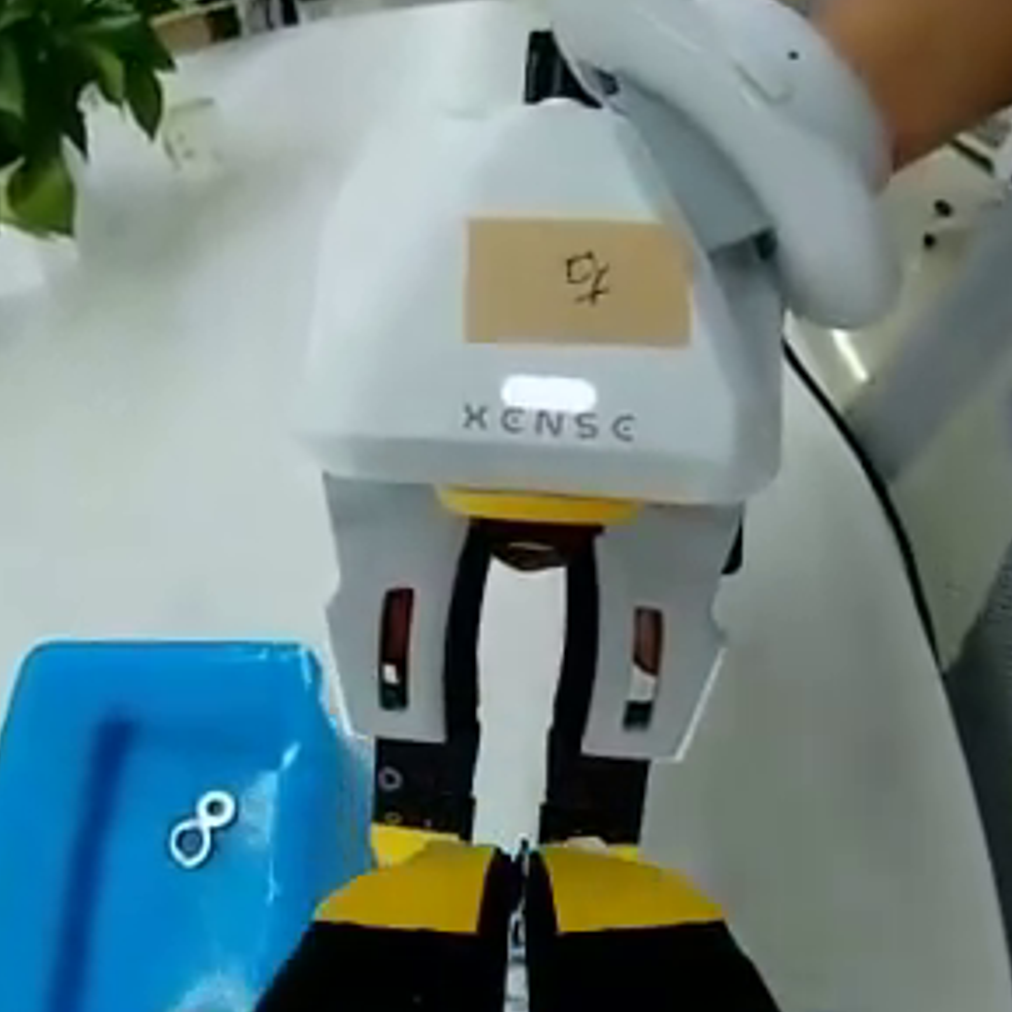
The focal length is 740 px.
The estimate for the length of the tan sticker at x=548, y=281 is 25 millimeters.
A straight line from the tan sticker at x=548, y=281 to the blue container at x=96, y=947 would be 267 millimeters long.
From where the picture was taken, the tan sticker at x=548, y=281 is about 82 millimeters away.
